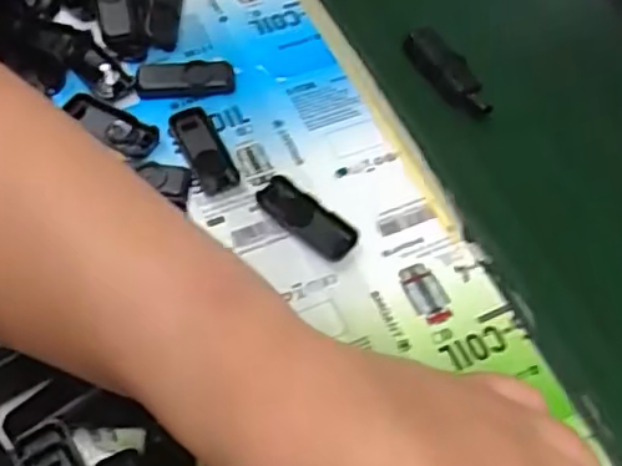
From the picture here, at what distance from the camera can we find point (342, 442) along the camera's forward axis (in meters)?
0.19

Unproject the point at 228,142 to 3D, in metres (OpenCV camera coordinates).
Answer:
(-0.037, -0.040, 0.334)

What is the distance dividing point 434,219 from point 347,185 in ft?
0.13

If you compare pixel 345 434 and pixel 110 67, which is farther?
pixel 110 67

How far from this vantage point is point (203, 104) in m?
0.34

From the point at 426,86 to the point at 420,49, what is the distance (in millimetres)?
19

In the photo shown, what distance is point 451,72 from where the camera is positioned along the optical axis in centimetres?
37.0

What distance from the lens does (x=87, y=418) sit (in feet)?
0.85

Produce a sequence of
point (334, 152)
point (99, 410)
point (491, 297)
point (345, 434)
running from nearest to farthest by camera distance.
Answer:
point (345, 434) → point (99, 410) → point (491, 297) → point (334, 152)

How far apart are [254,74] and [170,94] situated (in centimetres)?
4.2

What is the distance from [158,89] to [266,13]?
2.97 inches

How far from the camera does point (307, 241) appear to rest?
308mm

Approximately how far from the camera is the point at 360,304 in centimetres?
29.6

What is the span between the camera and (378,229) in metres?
0.32

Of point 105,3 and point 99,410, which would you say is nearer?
point 99,410

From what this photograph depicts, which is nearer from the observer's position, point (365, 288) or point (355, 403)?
point (355, 403)

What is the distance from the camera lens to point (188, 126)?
335 millimetres

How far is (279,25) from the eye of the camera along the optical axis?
14.81 inches

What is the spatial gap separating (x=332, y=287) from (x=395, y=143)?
0.08 m

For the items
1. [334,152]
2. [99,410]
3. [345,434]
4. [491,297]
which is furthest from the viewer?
[334,152]

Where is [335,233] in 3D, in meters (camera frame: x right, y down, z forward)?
(0.010, 0.000, 0.307)

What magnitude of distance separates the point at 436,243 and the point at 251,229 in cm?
7.8

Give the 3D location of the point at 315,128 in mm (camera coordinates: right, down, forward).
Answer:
(2, -48, 343)
